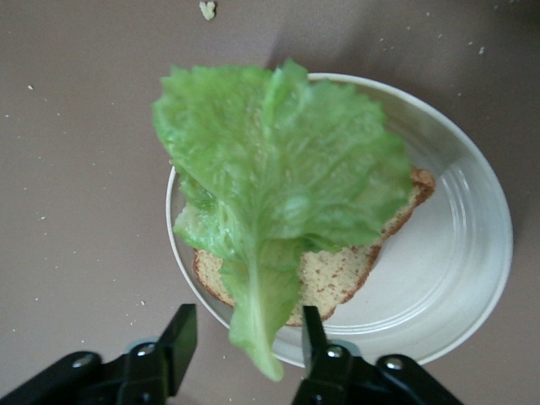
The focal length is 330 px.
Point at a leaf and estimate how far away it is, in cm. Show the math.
Location: (278, 169)
Endpoints: (153, 117), (337, 250)
Apparent size = sqrt((337 - 153)^2 + (250 - 117)^2) = 227 px
True size: about 10.5 cm
Distance from the camera = focal length * true size / apparent size = 330 * 10.5 / 227 = 15.3 cm
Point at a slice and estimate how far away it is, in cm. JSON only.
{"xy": [337, 273], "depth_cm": 19.4}
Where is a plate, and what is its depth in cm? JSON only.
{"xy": [456, 252], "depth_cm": 18.2}
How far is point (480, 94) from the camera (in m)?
0.157
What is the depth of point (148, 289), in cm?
29.9
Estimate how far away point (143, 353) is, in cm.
11.2
